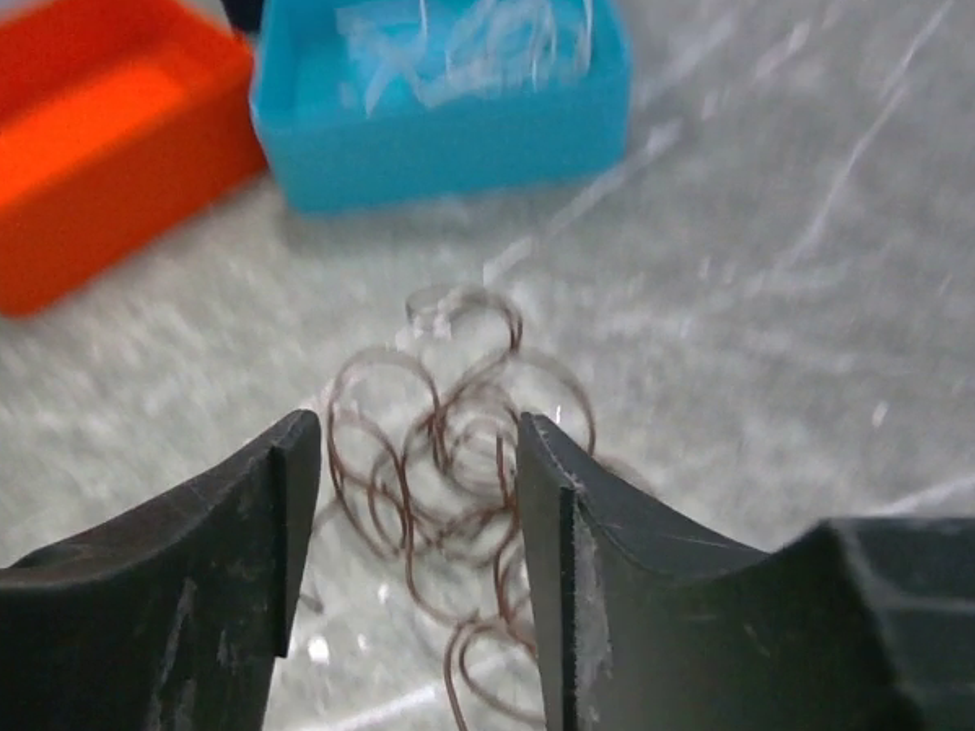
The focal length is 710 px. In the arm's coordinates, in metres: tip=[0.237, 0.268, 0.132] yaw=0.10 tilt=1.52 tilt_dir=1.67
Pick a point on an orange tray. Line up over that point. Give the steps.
Orange tray: at (59, 134)
Going straight down, the gripper lands at: (471, 609)
Offset right in the picture ≈ -0.256 m
Offset up in the picture ≈ 0.303 m
Picture right, in the arm's axes = (cos(yaw), sin(yaw)) = (cos(0.10), sin(0.10)) = (0.995, 0.100)
Picture up, in the arm's axes = (-sin(yaw), cos(yaw)) = (-0.100, 0.995)
Move = offset right × picture right + offset up × picture up = -0.256 × (0.995, 0.100) + 0.303 × (-0.100, 0.995) = (-0.285, 0.276) m
Target = tip + move = (0.237, 0.268) + (-0.285, 0.276) = (-0.048, 0.544) m
Length of the move = √((-0.285)² + 0.276²) = 0.397 m
Already lined up (within 0.02 m)? 0.397 ≥ 0.02, so no
